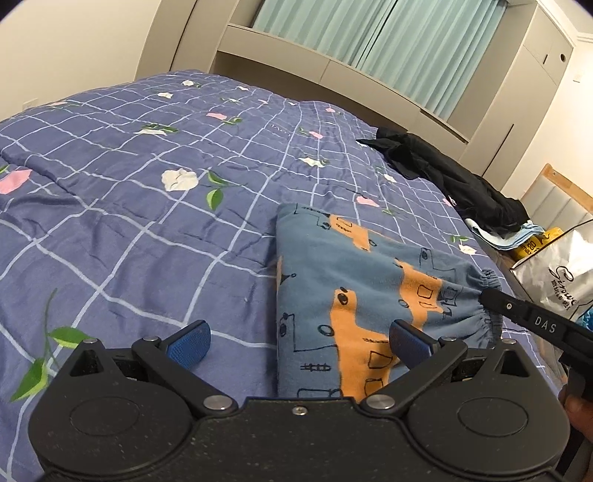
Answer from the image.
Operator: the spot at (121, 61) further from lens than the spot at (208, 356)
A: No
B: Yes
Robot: B
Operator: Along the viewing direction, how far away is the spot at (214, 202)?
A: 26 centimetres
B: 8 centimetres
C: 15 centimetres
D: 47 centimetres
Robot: A
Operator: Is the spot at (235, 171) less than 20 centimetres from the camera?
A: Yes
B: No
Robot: B
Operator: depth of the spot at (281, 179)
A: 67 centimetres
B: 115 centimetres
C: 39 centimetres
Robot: C
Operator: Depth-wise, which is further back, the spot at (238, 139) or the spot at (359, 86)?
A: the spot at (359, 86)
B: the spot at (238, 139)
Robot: A
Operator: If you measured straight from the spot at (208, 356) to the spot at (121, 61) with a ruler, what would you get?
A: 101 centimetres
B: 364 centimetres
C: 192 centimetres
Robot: C
